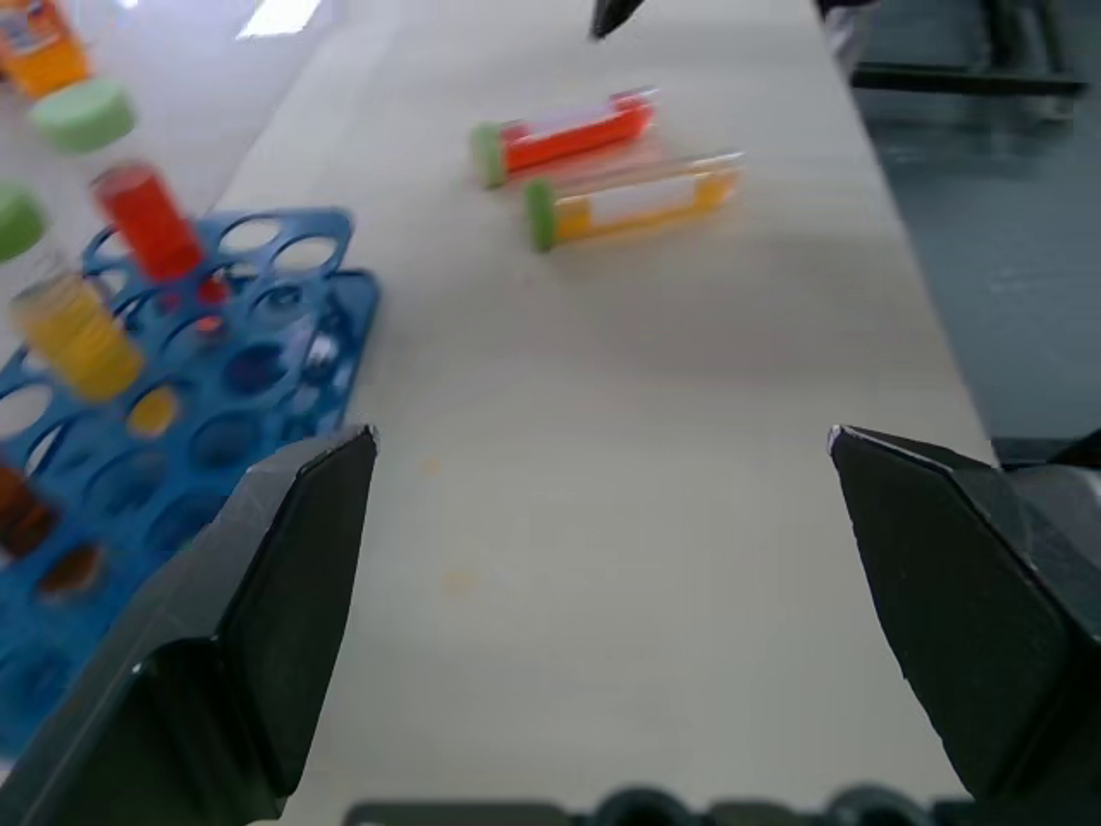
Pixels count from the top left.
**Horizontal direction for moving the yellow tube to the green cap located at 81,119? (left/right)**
left

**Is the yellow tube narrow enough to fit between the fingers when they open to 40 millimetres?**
yes

